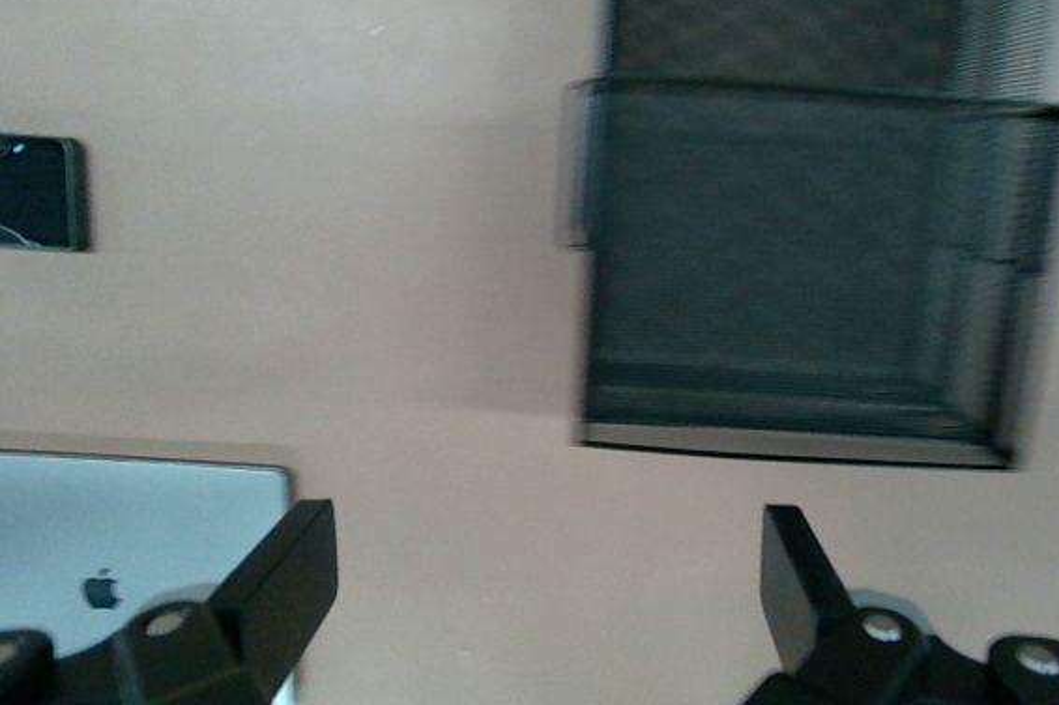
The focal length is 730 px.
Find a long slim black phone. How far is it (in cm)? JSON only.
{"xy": [43, 176], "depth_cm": 52.9}
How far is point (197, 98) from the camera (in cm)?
52.0
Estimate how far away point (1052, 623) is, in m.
0.57
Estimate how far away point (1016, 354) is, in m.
0.40
